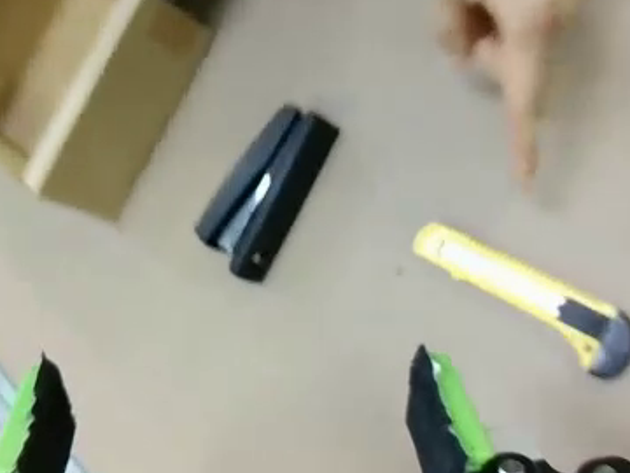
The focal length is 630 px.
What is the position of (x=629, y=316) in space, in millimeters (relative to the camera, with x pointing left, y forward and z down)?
(-177, 327, 47)

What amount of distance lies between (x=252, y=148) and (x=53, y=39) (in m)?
0.337

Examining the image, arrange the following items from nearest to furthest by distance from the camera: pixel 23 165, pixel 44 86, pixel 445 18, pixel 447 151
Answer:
pixel 445 18 → pixel 447 151 → pixel 23 165 → pixel 44 86

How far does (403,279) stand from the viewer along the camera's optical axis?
0.393 metres

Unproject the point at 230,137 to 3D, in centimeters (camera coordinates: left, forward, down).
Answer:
(6.4, 47.6, -7.5)

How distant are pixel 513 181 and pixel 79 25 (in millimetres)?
462

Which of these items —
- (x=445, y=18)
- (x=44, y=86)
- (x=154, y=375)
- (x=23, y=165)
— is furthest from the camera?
(x=44, y=86)

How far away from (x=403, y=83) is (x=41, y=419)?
35.2 centimetres

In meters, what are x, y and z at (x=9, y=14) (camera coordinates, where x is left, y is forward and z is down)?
(0.312, 0.575, -0.227)

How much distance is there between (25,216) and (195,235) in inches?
8.44

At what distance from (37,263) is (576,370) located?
0.457 metres

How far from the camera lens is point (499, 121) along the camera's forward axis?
0.382 meters

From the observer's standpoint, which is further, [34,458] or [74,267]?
[74,267]

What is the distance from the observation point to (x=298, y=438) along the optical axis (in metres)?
0.400

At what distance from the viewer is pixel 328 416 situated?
396 mm

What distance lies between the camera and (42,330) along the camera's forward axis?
20.69 inches

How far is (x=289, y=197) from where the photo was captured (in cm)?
41.9

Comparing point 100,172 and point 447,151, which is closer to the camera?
point 447,151

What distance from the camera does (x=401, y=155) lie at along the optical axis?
1.342 ft

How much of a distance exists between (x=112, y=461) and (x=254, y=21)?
367mm

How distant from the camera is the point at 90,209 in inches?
19.16

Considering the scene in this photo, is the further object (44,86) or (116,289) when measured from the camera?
(44,86)

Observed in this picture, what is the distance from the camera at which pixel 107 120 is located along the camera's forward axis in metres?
0.457
